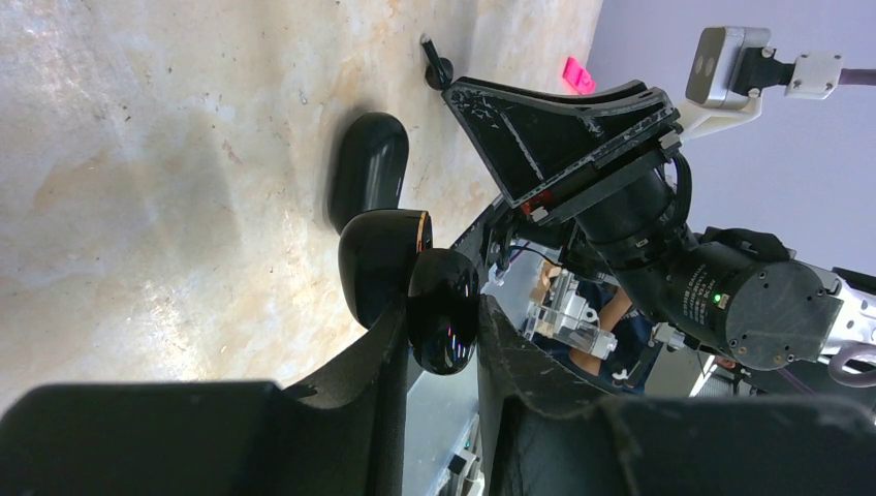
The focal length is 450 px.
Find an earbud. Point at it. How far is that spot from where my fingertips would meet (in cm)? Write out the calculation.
Where the fingertips would meet: pixel (445, 306), depth ≈ 14.9 cm
Earbud: pixel (445, 284), depth ≈ 12.6 cm
Ahead = object depth - fingertip depth = 12.6 - 14.9 = -2.3 cm
Right of the fingertips ≈ 0.0 cm
Down from the fingertips ≈ -0.9 cm
Straight-line distance = √(ahead² + right² + down²) = √((-2.3)² + 0.0² + (-0.9)²) = 2.5 cm
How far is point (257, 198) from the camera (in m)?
0.176
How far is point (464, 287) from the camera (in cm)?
12.9
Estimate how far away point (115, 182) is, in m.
0.126
